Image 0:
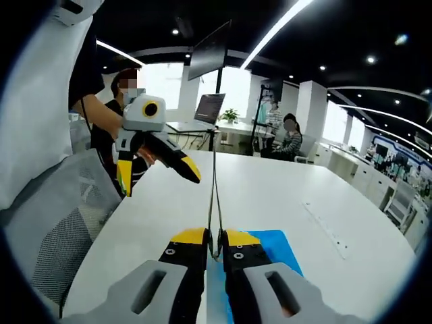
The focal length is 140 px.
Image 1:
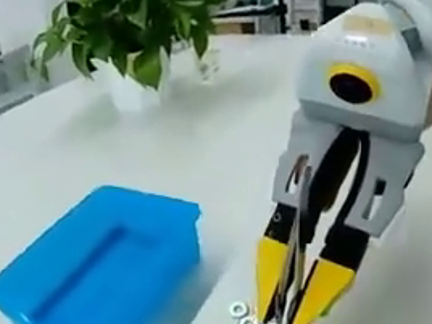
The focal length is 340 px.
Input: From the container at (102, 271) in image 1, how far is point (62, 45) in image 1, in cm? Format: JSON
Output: {"result_cm": 47.3}
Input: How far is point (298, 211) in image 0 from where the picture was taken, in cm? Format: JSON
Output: {"result_cm": 38.1}
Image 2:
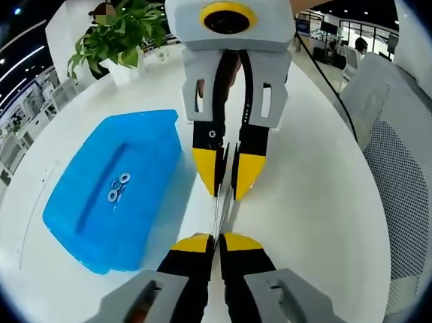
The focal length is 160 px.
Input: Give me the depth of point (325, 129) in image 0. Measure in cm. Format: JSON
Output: {"result_cm": 384.3}
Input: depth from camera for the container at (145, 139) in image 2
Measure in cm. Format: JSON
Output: {"result_cm": 19.7}
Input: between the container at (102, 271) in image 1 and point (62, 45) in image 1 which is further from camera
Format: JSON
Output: {"result": "point (62, 45) in image 1"}
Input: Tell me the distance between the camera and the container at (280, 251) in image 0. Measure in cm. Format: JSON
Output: {"result_cm": 21.6}
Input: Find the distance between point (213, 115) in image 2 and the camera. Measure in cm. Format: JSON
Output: {"result_cm": 11.7}
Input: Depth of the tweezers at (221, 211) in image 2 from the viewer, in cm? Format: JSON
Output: {"result_cm": 13.8}
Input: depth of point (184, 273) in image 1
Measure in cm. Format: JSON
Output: {"result_cm": 28.0}
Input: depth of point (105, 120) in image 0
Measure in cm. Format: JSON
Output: {"result_cm": 22.7}
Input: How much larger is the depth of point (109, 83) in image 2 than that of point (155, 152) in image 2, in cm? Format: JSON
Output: {"result_cm": 43.0}
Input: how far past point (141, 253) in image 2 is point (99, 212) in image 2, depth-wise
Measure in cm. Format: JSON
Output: {"result_cm": 2.8}
